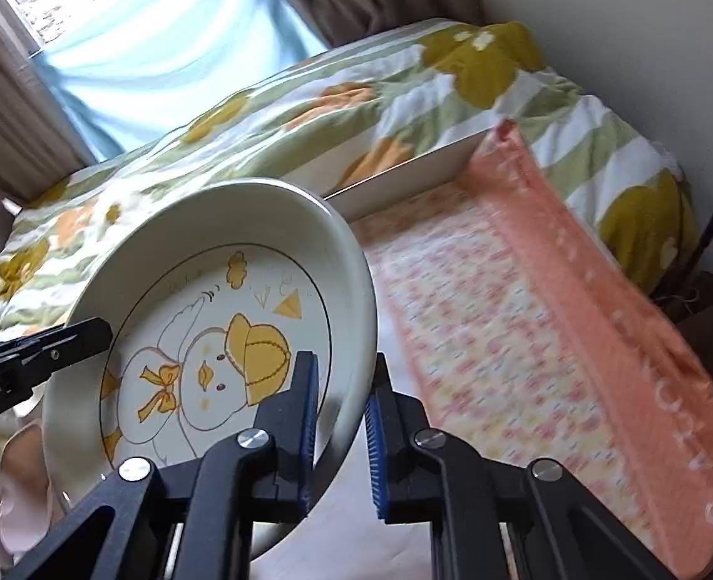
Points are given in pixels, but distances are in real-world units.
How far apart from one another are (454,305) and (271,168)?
1.615 feet

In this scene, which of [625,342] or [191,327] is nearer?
[191,327]

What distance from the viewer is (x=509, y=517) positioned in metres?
0.067

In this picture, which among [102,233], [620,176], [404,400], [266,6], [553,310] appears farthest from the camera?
[266,6]

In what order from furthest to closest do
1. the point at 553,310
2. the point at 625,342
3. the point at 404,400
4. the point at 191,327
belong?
the point at 553,310 > the point at 625,342 > the point at 191,327 > the point at 404,400

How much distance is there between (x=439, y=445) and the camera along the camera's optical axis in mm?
77

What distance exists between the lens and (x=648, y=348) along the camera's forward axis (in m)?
0.184

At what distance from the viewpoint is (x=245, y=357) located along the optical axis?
0.498 feet

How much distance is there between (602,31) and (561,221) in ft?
2.332

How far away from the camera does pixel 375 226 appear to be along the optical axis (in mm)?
345

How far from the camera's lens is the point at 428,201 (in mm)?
341

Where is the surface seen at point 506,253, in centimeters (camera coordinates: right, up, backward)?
(11.9, 2.8, -28.5)

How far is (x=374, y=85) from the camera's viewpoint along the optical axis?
838 millimetres

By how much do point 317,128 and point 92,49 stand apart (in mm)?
1146

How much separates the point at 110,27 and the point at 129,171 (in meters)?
0.607

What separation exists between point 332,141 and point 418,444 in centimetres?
66.6

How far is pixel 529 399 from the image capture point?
22.2 cm

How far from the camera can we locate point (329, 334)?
13.7 cm

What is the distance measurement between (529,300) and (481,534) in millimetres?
233

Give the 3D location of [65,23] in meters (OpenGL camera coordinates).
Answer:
(-1.116, 1.011, -0.874)

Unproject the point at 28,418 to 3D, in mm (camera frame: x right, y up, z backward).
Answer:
(-373, -158, -301)

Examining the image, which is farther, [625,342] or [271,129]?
[271,129]
